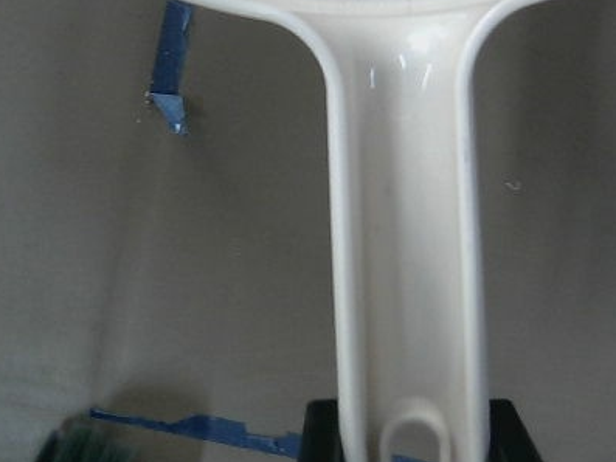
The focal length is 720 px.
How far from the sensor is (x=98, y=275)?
0.276m

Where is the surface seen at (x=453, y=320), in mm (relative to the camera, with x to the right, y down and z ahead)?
(29, 18, 145)

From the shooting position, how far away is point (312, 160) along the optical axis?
26.5 centimetres

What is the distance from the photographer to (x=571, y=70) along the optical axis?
0.834 ft

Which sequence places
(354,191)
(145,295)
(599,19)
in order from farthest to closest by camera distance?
(145,295) > (599,19) > (354,191)

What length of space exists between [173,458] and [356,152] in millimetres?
184

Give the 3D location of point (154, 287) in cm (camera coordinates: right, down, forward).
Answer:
(-5.7, 2.1, 27.6)

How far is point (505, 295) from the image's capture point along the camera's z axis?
26.9 cm

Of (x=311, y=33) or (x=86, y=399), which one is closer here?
(x=311, y=33)

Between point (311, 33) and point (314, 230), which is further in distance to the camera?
point (314, 230)

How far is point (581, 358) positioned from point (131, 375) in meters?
0.171

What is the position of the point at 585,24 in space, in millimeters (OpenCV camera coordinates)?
(100, -75, 251)

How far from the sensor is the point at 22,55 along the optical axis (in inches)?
10.40

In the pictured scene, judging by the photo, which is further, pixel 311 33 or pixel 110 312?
pixel 110 312

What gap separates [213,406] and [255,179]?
0.291 feet

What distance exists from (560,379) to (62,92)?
21.4cm

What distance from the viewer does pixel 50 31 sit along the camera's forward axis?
26.2 centimetres

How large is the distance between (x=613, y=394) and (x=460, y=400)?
160 millimetres

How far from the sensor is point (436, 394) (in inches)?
5.74

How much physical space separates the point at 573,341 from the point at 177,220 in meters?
0.155

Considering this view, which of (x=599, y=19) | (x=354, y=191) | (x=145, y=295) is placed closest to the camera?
(x=354, y=191)

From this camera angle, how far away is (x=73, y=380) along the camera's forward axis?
28.3 cm

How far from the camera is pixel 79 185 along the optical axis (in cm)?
27.1
